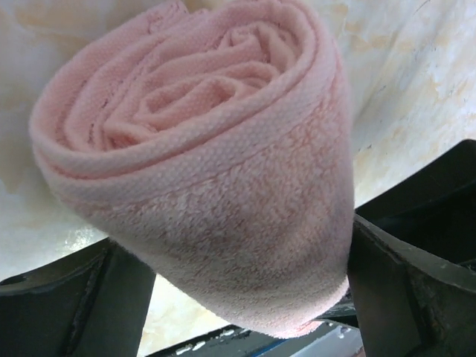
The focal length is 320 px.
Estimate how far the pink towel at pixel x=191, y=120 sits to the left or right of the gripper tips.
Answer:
Just about 1.2 centimeters left.
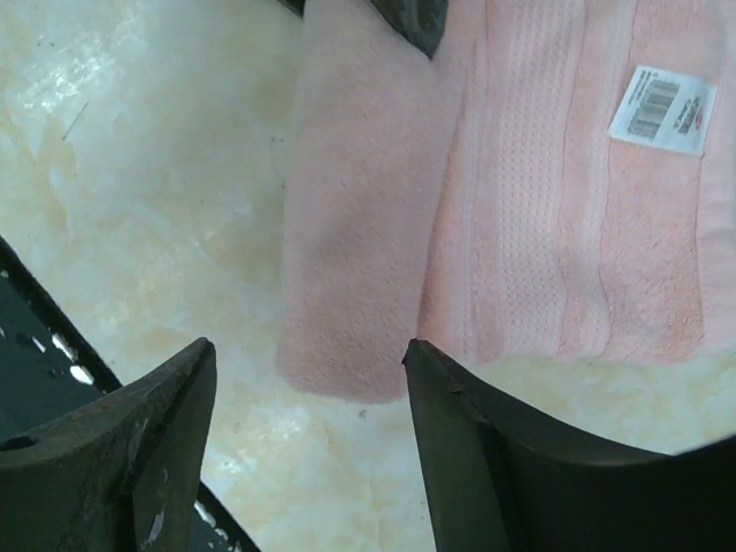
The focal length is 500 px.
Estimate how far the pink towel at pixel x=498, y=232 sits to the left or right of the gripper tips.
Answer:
Just about 8.0 centimeters right.
